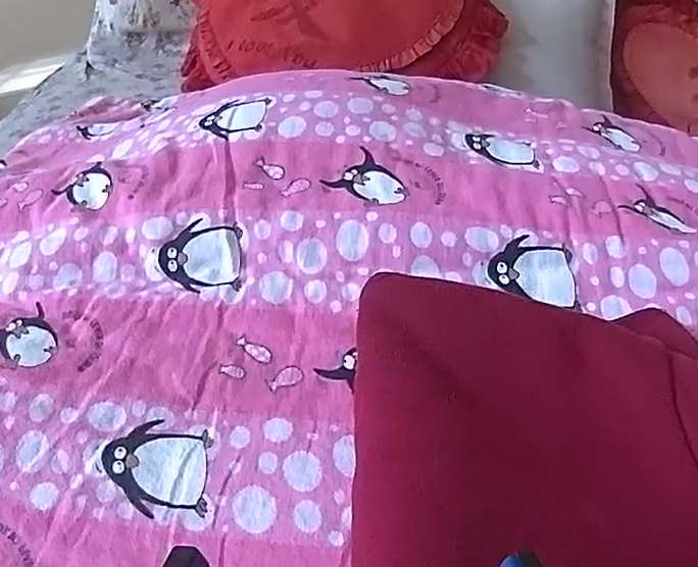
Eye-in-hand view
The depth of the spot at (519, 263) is 0.351 metres.
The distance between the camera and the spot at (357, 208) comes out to 0.369 metres.
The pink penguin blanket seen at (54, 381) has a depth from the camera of 0.288 metres.
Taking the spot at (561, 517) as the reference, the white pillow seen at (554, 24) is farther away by 0.617 metres.
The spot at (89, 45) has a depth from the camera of 0.957 metres.
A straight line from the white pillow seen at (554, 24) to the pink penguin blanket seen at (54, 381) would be 0.790 metres long.
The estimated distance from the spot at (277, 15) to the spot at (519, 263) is 0.564 metres.
